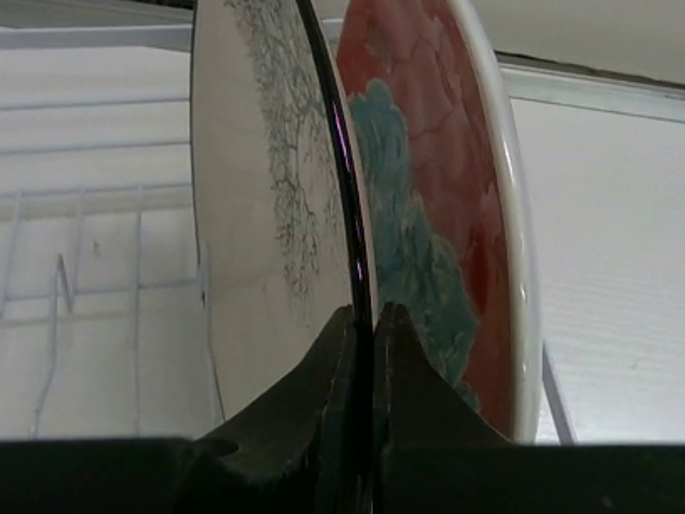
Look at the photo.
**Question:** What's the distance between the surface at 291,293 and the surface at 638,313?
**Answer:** Just about 9.2 in.

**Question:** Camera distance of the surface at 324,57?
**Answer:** Around 5.5 in.

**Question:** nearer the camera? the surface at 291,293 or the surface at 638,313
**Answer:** That's the surface at 291,293.

